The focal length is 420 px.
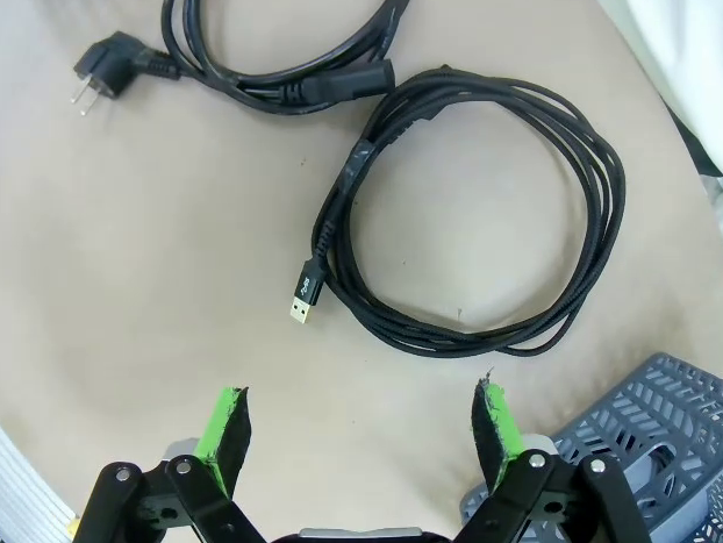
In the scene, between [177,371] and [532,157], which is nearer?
[532,157]

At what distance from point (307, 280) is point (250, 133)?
0.092 meters

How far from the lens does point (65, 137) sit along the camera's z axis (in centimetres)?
22.6

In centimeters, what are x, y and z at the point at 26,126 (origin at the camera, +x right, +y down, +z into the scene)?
(-24.4, -10.7, 22.3)

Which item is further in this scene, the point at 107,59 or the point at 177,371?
the point at 177,371

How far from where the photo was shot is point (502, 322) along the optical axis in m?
0.248

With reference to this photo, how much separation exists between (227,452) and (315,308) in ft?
0.461

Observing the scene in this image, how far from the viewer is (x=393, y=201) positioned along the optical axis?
235 millimetres

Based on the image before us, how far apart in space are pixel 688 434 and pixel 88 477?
43.9cm

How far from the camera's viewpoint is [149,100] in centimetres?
22.3

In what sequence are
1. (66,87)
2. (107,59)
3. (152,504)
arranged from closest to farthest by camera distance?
(152,504)
(107,59)
(66,87)

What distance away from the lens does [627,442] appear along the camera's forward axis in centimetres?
20.6

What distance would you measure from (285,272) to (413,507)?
7.65 inches

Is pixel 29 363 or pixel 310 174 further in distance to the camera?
pixel 29 363

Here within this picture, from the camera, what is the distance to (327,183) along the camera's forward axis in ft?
0.765

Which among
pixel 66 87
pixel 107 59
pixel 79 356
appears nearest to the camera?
pixel 107 59

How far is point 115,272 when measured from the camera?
0.796 ft

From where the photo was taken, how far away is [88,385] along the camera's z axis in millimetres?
258

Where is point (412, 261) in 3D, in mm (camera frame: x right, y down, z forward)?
(29, -6, 241)

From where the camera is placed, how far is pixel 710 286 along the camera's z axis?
0.243 m

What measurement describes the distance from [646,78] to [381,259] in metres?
0.221

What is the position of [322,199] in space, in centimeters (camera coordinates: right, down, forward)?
(-2.2, -4.1, 23.5)

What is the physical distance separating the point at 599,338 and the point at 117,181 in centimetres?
33.1
